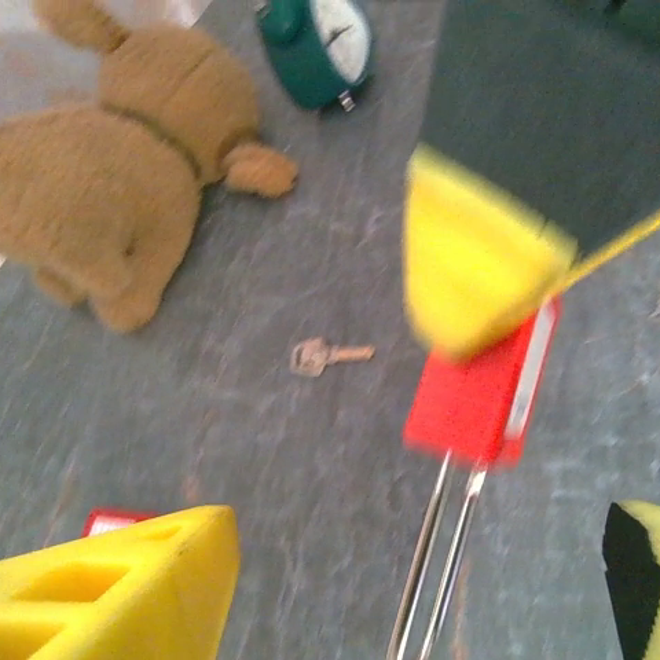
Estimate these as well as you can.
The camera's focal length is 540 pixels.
Current distance from fingertips to the red padlock @ (480, 392) (cm)?
Approximately 3.1 cm.

do i go right to grab the teddy bear @ (98, 179)?
No.

Compute the displacement from the fingertips to the shackle @ (439, 564) in the end-effector frame. In cm, please.
1.2 cm right, 13.5 cm down and 10.9 cm forward in the hand's frame.

Does the key @ (329, 358) appear on the right-hand side relative to the gripper?
No.

